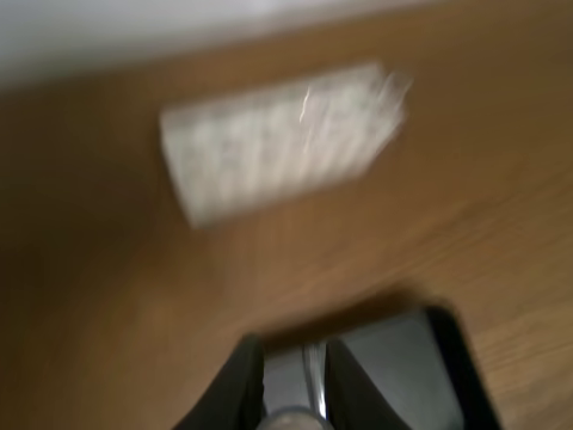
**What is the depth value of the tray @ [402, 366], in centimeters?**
33.5 centimeters

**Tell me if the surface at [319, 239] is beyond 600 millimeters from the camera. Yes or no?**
no

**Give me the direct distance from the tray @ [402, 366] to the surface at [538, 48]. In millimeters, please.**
391 millimeters

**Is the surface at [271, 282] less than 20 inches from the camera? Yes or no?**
yes

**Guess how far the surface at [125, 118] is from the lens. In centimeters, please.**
35.4 centimeters

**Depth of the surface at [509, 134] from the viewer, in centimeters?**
40.9 centimeters

